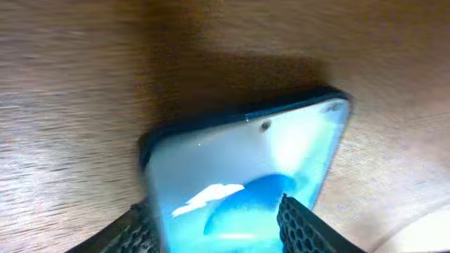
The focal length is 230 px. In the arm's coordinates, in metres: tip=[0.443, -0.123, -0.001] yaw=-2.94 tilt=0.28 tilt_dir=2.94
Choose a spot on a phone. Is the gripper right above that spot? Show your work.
Phone: pixel (223, 161)
Spot straight below the gripper: (222, 206)
Error right in the picture ≈ 0.001 m
Error up in the picture ≈ 0.024 m
Picture right, in the arm's axes = (cos(yaw), sin(yaw)) = (cos(-2.94), sin(-2.94)) = (-0.980, -0.200)
Picture up, in the arm's axes = (-sin(yaw), cos(yaw)) = (0.200, -0.980)
Move = error right * picture right + error up * picture up = 0.001 * (-0.980, -0.200) + 0.024 * (0.200, -0.980) = (0.004, -0.024) m
Goal = tip + move = (0.443, -0.123) + (0.004, -0.024) = (0.447, -0.147) m
Distance to move = sqrt(0.004^2 + (-0.024)^2) = 0.024 m
Lined up (within 0.02 m)? 0.024 >= 0.02, so no
